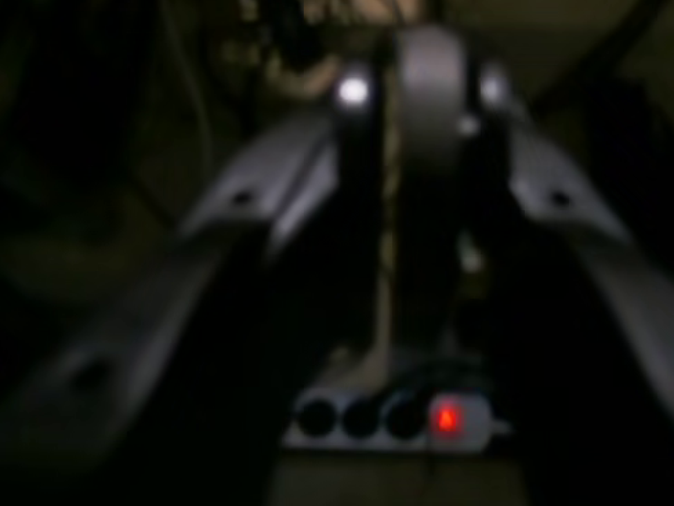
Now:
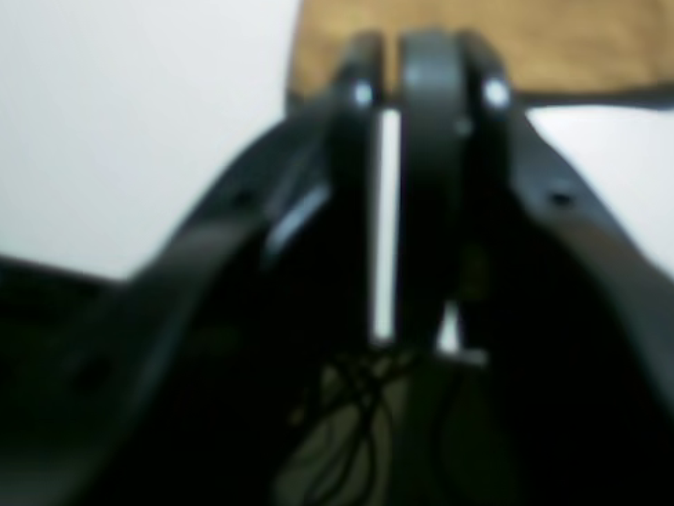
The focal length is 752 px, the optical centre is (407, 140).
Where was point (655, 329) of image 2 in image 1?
on the gripper
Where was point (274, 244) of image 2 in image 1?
on the gripper
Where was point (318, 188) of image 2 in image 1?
on the gripper
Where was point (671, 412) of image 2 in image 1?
on the gripper
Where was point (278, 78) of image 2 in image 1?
out of view
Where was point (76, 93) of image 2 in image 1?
out of view
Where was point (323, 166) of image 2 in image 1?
on the gripper
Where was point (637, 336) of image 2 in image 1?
on the gripper
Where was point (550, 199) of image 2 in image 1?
on the gripper
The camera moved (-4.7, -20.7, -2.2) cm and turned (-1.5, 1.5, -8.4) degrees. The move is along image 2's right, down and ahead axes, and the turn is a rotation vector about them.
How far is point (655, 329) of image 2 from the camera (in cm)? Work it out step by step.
In image 1: it moves with the camera, so can't triangulate
Depth by eye ≈ 6.6 cm
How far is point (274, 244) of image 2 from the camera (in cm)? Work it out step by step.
In image 1: it moves with the camera, so can't triangulate
Depth by eye ≈ 8.2 cm
